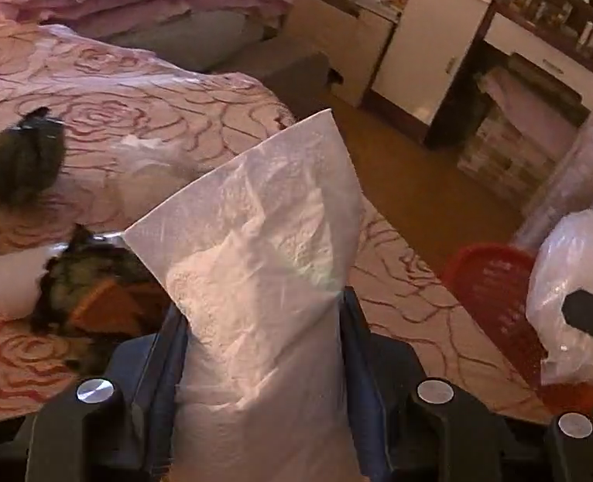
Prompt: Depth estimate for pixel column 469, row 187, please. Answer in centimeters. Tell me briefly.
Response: Close to 170.4 centimetres.

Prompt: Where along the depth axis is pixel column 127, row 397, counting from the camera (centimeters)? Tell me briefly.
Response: About 8.0 centimetres.

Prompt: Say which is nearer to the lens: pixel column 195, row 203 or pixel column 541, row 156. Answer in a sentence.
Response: That would be pixel column 195, row 203.

